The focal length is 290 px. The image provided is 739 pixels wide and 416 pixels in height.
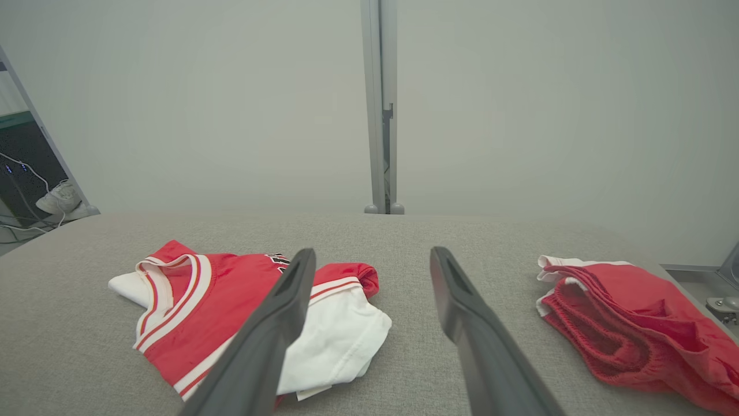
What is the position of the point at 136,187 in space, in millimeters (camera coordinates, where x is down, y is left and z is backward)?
(-136, 730, -879)

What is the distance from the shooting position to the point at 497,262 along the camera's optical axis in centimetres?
35.8

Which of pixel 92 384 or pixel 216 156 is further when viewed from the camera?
pixel 216 156

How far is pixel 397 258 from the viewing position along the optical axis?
0.370 meters

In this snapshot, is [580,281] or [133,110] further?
[133,110]

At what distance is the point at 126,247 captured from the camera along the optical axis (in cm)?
43.4

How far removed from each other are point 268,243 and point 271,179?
1.454 ft

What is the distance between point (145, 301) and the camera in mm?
304

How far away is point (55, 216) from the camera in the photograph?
4.262 ft

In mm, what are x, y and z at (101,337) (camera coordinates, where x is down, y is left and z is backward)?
(110, 274, -282)

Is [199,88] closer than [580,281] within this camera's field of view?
No

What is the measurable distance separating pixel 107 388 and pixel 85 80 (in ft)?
2.907

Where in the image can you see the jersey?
(202,301)

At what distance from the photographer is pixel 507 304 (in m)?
0.294

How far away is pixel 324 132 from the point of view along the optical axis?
2.356 ft

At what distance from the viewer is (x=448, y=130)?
68.2 cm

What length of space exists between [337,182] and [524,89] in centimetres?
49.2

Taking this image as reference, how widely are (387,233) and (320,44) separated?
472 mm
